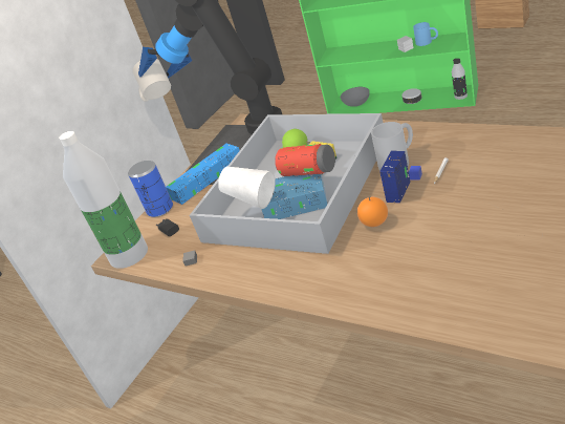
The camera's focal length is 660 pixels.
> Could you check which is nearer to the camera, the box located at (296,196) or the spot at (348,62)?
The box located at (296,196) is nearer the lens.
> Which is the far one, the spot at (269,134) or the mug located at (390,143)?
I think the spot at (269,134).
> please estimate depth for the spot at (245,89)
Depth: 1.66 m.
